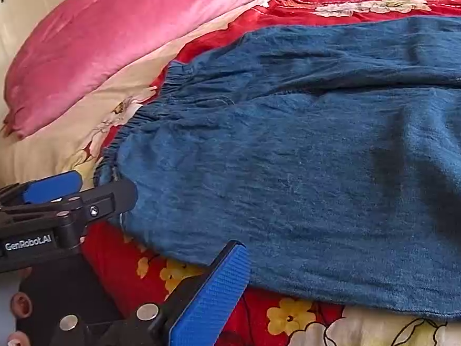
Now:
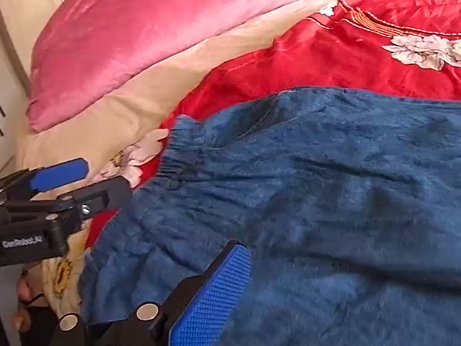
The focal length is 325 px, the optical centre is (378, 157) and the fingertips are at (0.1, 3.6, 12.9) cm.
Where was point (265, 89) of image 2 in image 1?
[230, 40]
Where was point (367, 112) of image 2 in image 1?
[303, 33]
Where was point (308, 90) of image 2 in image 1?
[263, 28]
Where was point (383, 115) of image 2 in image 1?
[314, 33]
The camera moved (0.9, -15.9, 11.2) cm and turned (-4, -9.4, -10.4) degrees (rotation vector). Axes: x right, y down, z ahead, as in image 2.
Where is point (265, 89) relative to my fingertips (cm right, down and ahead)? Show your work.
In image 1: (230, 40)
Lens distortion: too large to triangulate
Depth ~ 33.1 cm
Right of the camera ~ -12.1 cm
Down from the camera ~ -7.4 cm
Offset = (right, down, depth) - fingertips = (-12.1, -7.4, 33.1) - (0.1, 3.6, 12.9) = (-12.2, -11.0, 20.2) cm
Between the fingers? no
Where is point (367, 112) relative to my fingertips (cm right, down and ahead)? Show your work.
In image 1: (303, 33)
Lens distortion: too large to triangulate
Depth ~ 27.6 cm
Right of the camera = (x - centre x) * depth / focal length = (367 - 378) * 27.6 / 325 = -0.9 cm
Down from the camera = (y - centre y) * depth / focal length = (112 - 157) * 27.6 / 325 = -3.8 cm
Offset = (right, down, depth) - fingertips = (-0.9, -3.8, 27.6) - (0.1, 3.6, 12.9) = (-1.0, -7.4, 14.7) cm
Between the fingers? no
